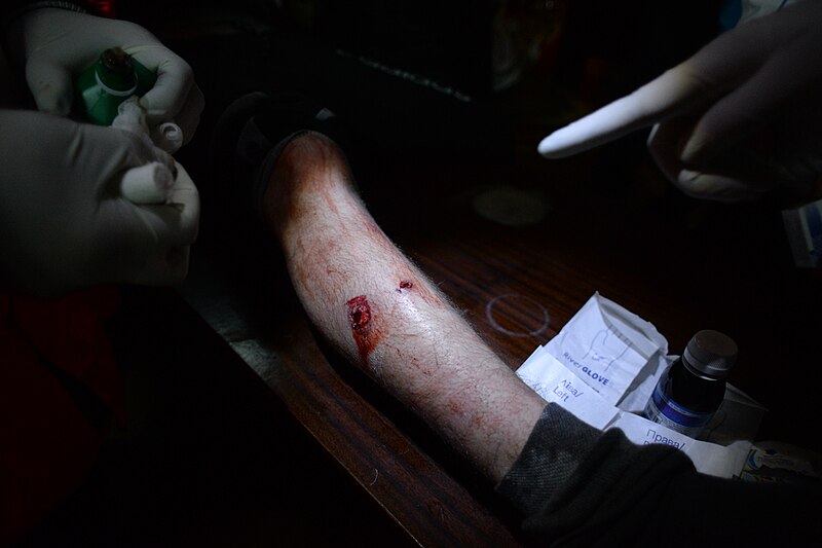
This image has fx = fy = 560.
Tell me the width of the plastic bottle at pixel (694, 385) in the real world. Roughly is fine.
Approx. 5cm
